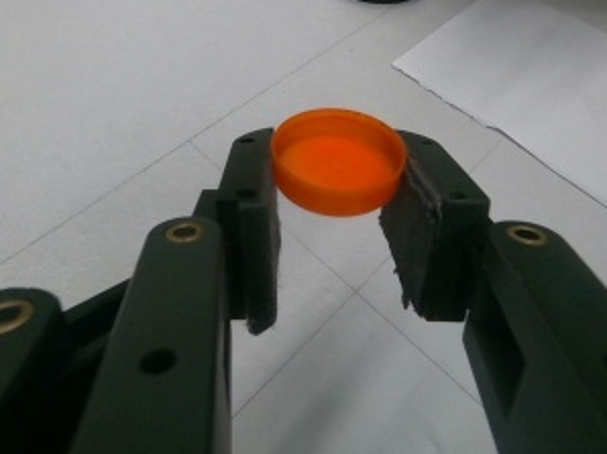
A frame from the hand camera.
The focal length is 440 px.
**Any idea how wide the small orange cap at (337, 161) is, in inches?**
That'd be about 1.2 inches.

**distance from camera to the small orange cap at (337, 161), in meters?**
About 0.105 meters.

